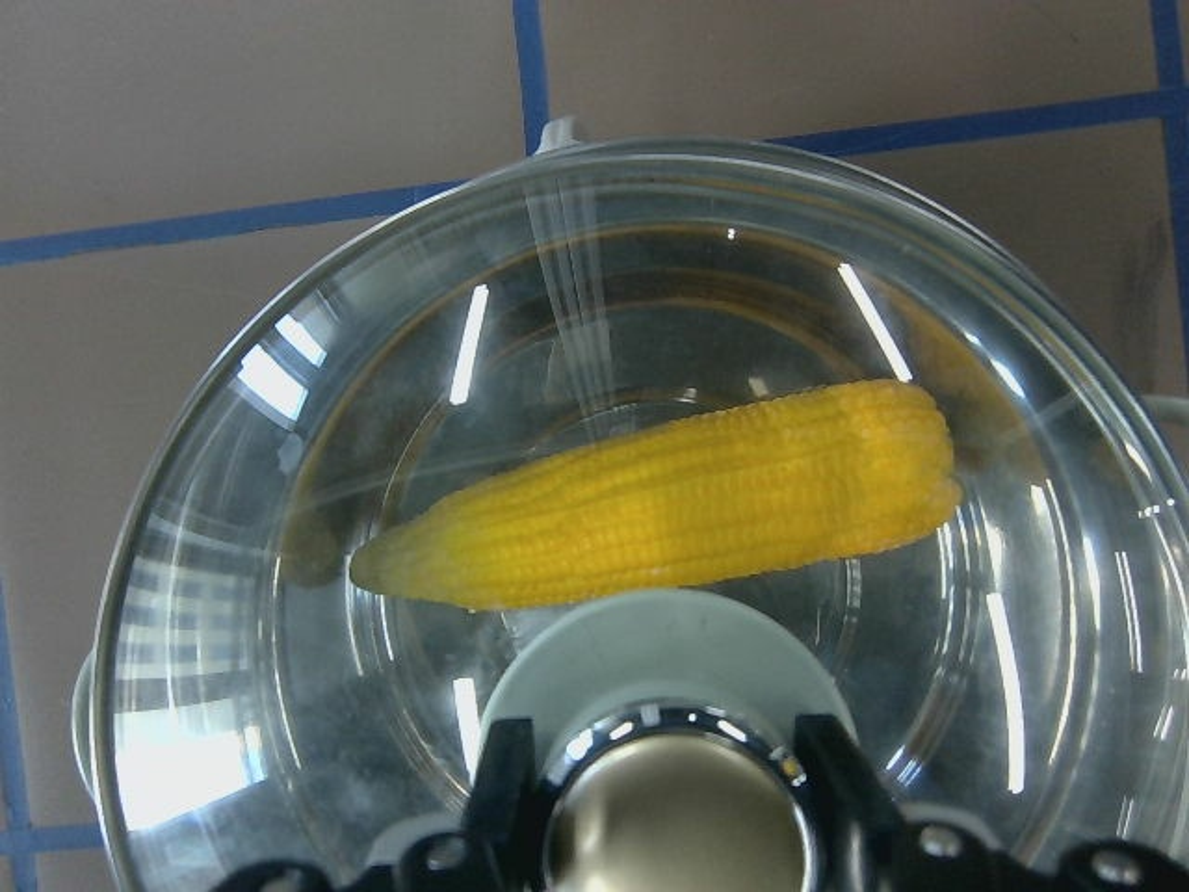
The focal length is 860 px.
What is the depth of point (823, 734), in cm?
14.1
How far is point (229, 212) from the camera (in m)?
0.337
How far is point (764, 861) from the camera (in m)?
0.128
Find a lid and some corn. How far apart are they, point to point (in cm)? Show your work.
Lid: at (591, 292), depth ~ 24.6 cm
Corn: at (831, 472), depth ~ 23.3 cm
Gap in the image plane ~ 8.3 cm
Depth gap = 24.6 - 23.3 = 1.3 cm
Straight-line distance = sqrt(gap in the image plane**2 + depth gap**2) = sqrt(8.3**2 + 1.3**2) = 8.4 cm
